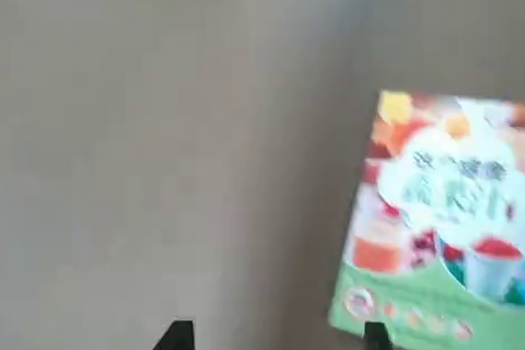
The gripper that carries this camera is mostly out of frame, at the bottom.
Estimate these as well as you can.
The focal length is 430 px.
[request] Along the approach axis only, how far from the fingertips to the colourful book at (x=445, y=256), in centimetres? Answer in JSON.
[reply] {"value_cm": 23.0}
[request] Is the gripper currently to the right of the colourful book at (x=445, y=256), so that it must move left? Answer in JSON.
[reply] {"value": false}
